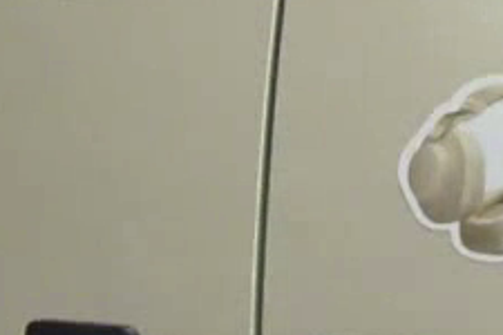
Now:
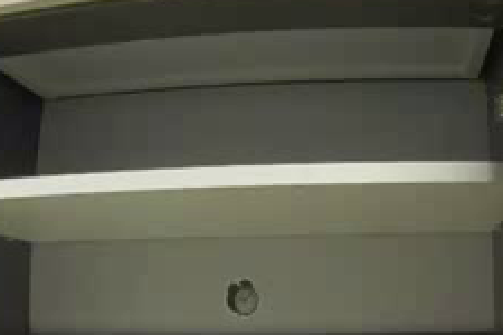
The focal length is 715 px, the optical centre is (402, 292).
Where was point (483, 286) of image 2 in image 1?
out of view
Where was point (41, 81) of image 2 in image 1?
out of view
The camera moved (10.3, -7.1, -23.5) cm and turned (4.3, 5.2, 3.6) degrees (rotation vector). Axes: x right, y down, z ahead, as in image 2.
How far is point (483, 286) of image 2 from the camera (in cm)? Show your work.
In image 1: out of view, so can't triangulate
Depth ≈ 76.0 cm
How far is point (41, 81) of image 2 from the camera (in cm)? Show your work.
In image 1: out of view, so can't triangulate
Depth ≈ 65.2 cm
